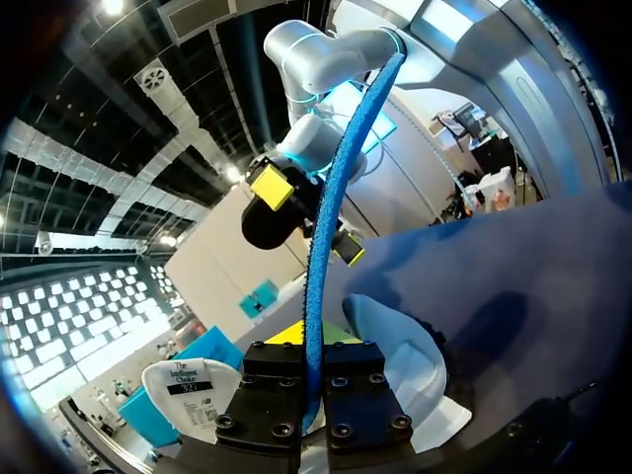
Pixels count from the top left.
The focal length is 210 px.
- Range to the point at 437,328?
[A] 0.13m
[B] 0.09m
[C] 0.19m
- [C] 0.19m
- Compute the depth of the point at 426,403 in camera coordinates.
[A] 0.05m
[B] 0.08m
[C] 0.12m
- [B] 0.08m
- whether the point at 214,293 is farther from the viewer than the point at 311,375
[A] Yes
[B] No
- [A] Yes
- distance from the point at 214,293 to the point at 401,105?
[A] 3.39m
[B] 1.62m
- [A] 3.39m
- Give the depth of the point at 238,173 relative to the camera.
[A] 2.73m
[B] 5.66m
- [B] 5.66m
